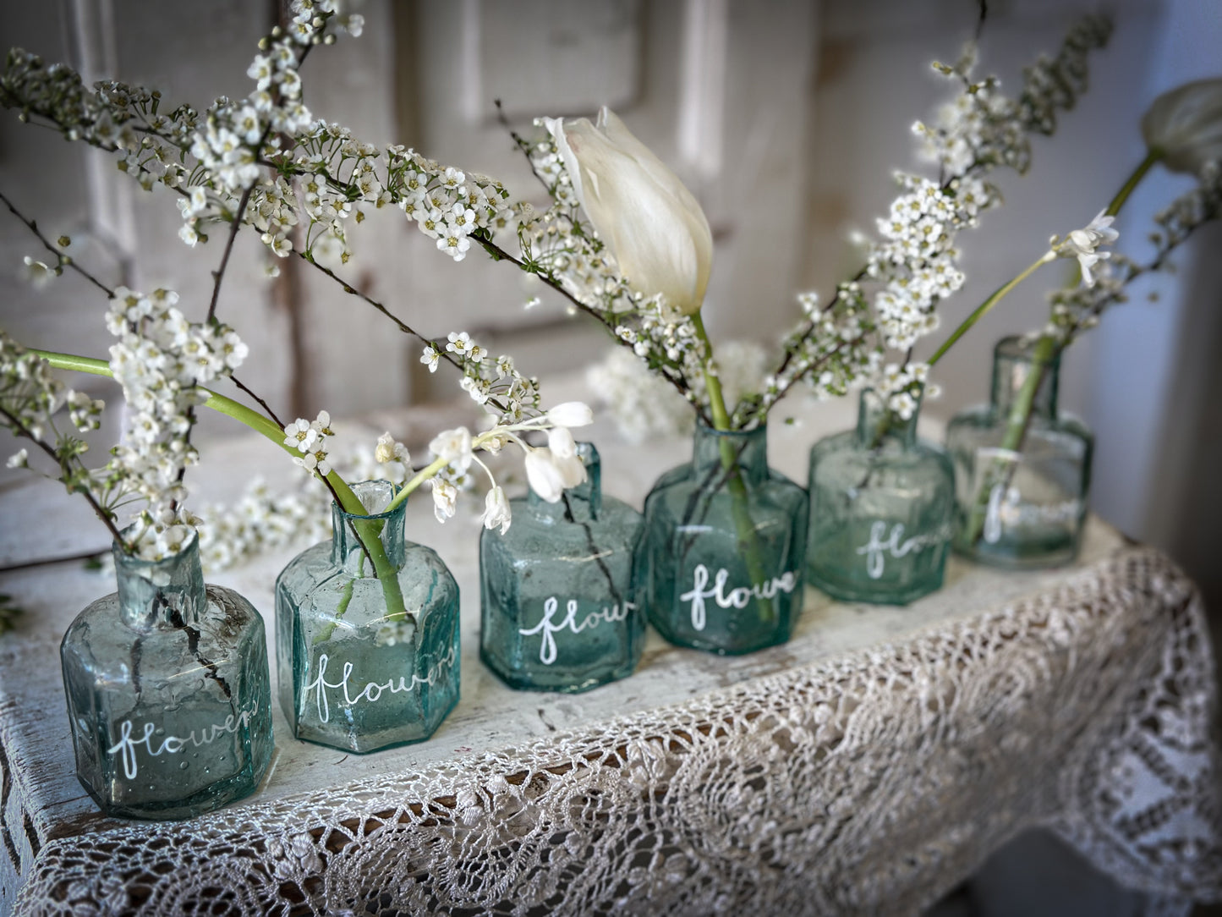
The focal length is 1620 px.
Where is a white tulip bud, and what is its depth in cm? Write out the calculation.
Pixel: (637, 209)
Edge pixels: (576, 121), (703, 302)
Apparent size = sqrt((703 - 576)^2 + (302 - 121)^2) = 221 px
Actual size ≈ 5.6 cm
Distance = focal length * actual size / apparent size = 1620 * 5.6 / 221 = 41.0 cm
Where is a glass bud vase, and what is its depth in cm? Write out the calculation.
Pixel: (167, 691)
Edge pixels: (162, 562), (172, 815)
Apparent size = sqrt((172 - 162)^2 + (815 - 562)^2) = 253 px
Actual size ≈ 6.2 cm
Distance = focal length * actual size / apparent size = 1620 * 6.2 / 253 = 39.7 cm
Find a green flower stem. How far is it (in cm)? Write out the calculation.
Pixel: (1037, 378)
Edge pixels: (971, 543), (1150, 151)
Apparent size = sqrt((1150 - 971)^2 + (543 - 151)^2) = 431 px
Actual size ≈ 13.9 cm
Distance = focal length * actual size / apparent size = 1620 * 13.9 / 431 = 52.2 cm
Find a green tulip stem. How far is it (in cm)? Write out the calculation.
Pixel: (276, 434)
Edge pixels: (30, 350), (405, 610)
Apparent size = sqrt((405 - 30)^2 + (610 - 350)^2) = 456 px
Actual size ≈ 11.4 cm
Distance = focal length * actual size / apparent size = 1620 * 11.4 / 456 = 40.5 cm
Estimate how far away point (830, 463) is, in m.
0.50
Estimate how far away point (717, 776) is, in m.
0.44
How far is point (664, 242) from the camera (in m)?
0.42
